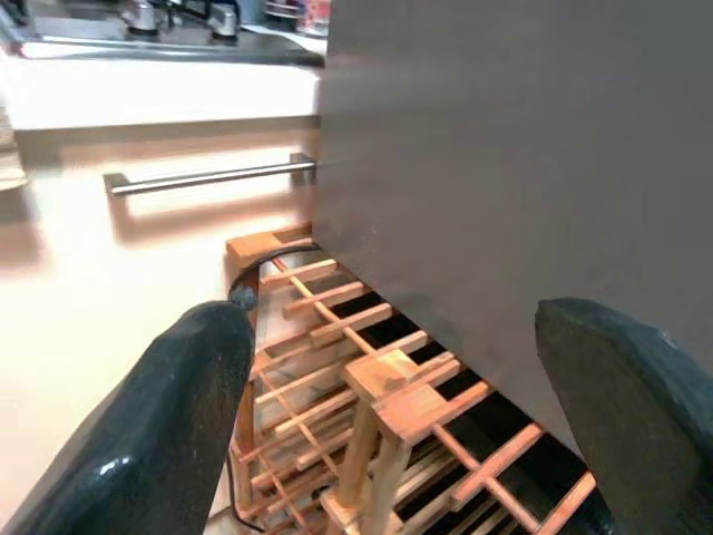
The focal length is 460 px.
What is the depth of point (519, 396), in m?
0.337
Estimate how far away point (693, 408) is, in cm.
6.0
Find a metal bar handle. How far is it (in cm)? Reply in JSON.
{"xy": [117, 183], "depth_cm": 35.9}
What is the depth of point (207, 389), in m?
0.072
